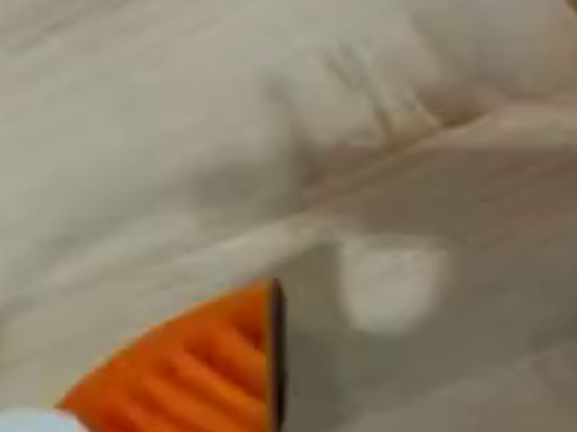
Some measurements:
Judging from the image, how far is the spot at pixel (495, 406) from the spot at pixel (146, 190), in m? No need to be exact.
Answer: approx. 0.16 m
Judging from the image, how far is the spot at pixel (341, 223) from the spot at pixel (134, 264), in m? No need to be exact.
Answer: approx. 0.08 m
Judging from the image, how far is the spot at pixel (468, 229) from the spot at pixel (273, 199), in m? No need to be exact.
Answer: approx. 0.08 m
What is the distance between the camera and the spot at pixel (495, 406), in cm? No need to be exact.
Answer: approx. 41 cm
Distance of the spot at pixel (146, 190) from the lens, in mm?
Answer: approx. 423 mm
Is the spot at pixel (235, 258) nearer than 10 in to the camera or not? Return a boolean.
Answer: false
